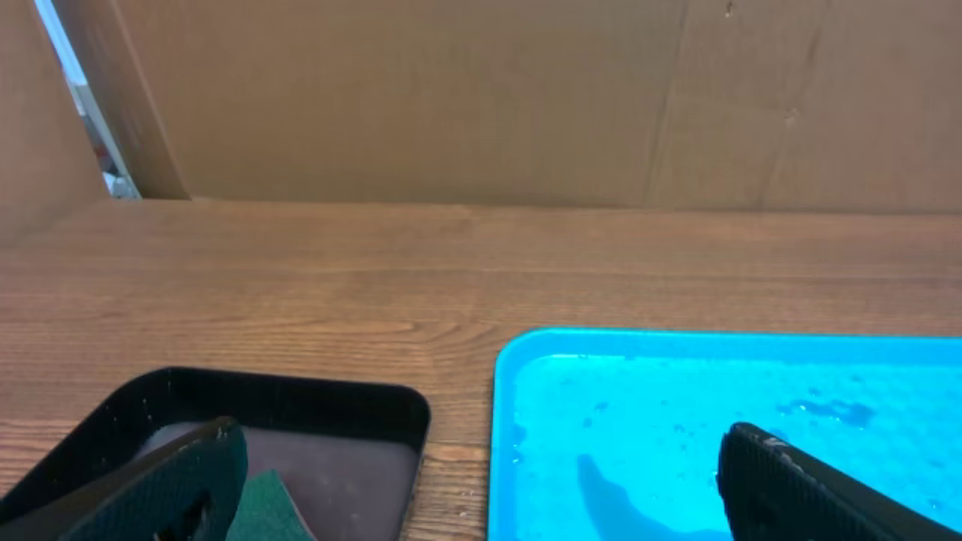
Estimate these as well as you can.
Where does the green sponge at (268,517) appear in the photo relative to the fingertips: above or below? The green sponge at (268,517) appears below the fingertips in the photo.
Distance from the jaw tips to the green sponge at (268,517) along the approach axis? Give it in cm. Around 8.0 cm forward.
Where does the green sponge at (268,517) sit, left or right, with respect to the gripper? Left, no doubt.
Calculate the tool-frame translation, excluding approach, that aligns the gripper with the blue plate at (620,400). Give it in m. To line the gripper up with the blue plate at (620,400) in its own frame, it should move 0.093 m to the right and 0.150 m down.
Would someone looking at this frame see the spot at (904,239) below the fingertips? No.
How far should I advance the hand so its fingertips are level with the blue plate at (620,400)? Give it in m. Roughly 0.186 m ahead of the tips.
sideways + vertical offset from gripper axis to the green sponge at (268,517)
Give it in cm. Move the gripper 9.9 cm to the left and 12.9 cm down.
